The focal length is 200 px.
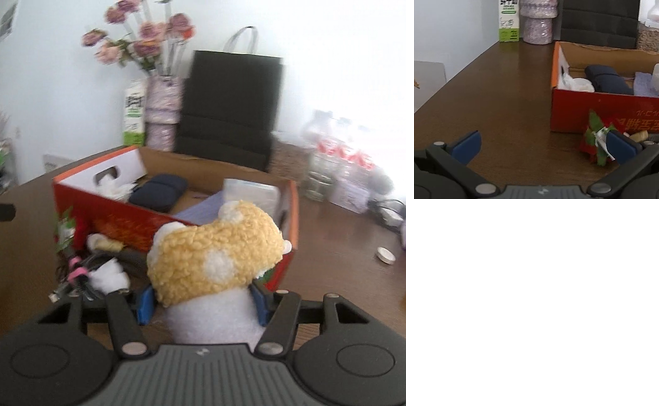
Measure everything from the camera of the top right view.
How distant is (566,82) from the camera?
0.335 metres

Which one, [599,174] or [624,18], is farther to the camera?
[624,18]

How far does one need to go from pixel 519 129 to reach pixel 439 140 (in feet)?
0.401

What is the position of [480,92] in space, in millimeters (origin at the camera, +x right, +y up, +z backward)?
(-112, 13, -379)

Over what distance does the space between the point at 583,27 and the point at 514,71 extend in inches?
11.70

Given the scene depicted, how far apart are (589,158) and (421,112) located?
28.9 cm

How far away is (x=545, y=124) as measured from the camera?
0.303 meters

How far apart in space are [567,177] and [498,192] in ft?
0.572

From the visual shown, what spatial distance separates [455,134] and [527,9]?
487 millimetres

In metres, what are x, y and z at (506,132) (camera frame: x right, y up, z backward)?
(-0.044, -0.049, -0.284)

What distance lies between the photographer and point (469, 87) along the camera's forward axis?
397 mm

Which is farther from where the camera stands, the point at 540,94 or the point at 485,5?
the point at 485,5

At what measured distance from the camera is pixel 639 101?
234 mm

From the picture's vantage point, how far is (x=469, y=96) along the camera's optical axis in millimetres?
366

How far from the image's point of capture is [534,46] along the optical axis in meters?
0.637

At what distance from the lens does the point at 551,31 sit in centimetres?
66.1

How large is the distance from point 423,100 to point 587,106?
3.671 ft

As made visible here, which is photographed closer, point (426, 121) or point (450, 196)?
point (450, 196)

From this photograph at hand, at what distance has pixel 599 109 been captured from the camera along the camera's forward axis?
0.816 ft

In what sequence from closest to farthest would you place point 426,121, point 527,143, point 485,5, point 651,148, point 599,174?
point 651,148
point 599,174
point 527,143
point 426,121
point 485,5

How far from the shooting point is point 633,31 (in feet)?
1.852

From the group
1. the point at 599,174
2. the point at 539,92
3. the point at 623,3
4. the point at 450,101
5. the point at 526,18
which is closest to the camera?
the point at 599,174

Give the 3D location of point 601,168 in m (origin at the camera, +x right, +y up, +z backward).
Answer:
(0.080, -0.088, -0.227)
